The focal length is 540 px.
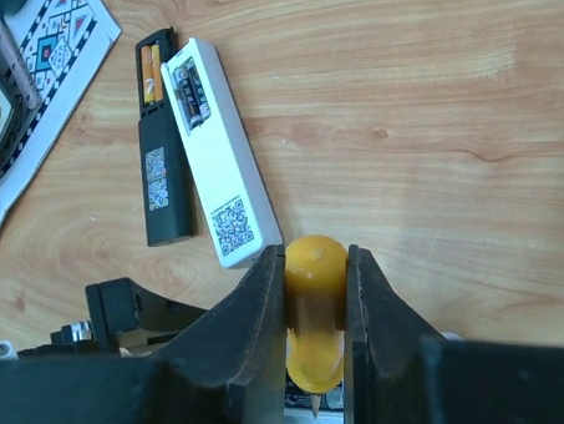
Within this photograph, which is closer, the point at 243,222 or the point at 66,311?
the point at 243,222

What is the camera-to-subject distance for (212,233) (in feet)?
1.049

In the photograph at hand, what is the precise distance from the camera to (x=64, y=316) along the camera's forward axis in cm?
44.5

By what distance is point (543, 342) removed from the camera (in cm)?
22.4

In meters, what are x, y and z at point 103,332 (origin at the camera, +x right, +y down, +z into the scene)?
(-0.067, 0.045, 0.207)

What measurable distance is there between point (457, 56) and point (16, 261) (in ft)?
1.387

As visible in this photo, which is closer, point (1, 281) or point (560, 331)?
point (560, 331)

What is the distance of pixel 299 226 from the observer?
0.307 m

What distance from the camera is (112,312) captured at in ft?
0.682

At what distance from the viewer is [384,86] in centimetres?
27.9

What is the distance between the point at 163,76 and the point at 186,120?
0.050 m

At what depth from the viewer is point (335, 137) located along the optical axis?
296 mm

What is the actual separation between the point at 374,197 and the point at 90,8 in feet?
1.040

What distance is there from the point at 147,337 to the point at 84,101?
0.286 metres

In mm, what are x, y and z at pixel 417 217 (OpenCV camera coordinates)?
(68, 3, 263)

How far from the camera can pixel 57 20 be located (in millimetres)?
482

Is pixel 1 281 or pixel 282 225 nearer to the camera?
pixel 282 225

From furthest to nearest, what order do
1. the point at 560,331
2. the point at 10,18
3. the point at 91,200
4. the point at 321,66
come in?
the point at 10,18, the point at 91,200, the point at 321,66, the point at 560,331

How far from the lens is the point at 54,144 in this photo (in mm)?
472

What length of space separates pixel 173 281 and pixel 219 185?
88 millimetres

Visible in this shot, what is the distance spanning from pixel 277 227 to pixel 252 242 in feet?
0.066

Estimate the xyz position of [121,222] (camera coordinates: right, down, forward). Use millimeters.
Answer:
(-120, 8, 408)

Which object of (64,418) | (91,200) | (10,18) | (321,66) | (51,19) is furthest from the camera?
(10,18)
